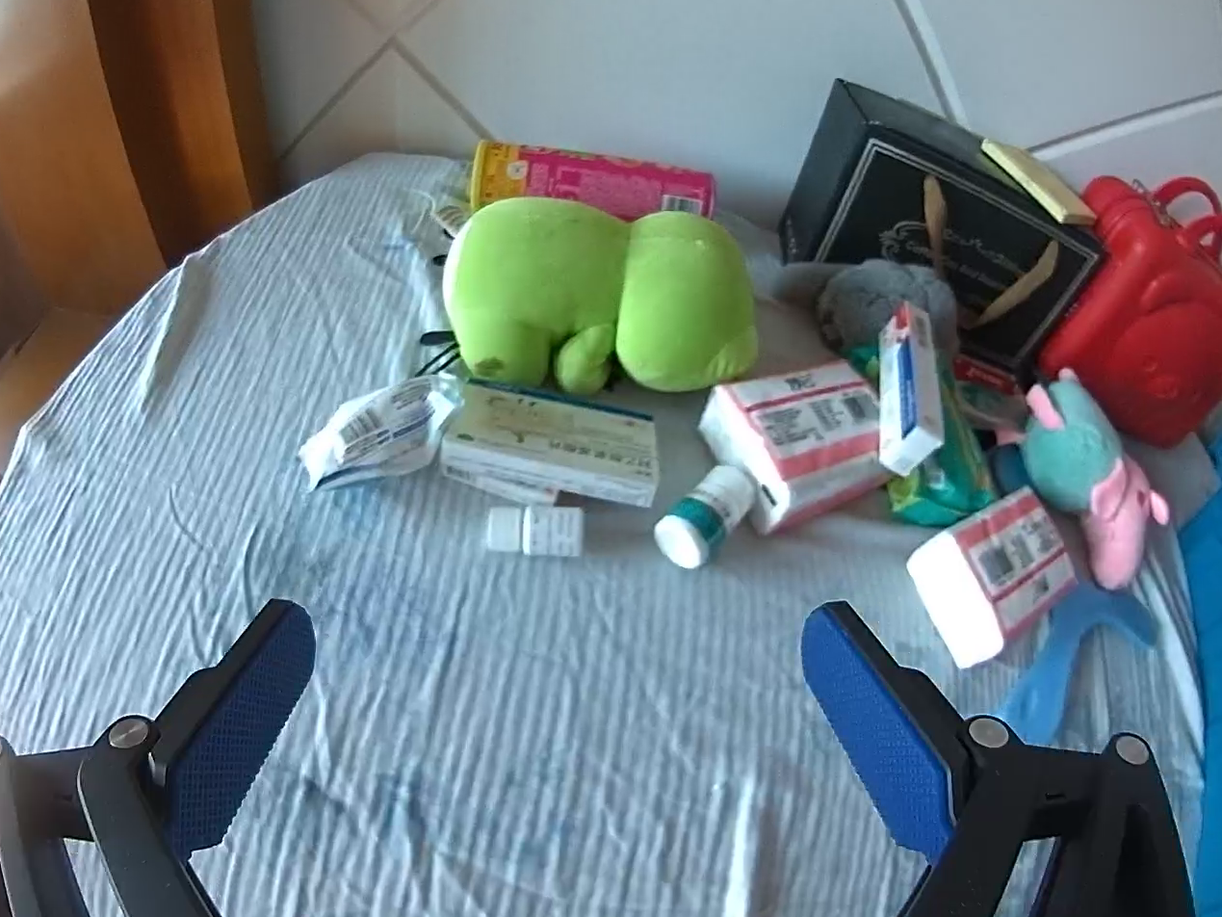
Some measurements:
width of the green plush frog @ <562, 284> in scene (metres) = 0.114
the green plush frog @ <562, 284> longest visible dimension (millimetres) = 196
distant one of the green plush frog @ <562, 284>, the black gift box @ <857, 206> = black gift box
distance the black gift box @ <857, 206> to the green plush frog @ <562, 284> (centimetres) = 26.4
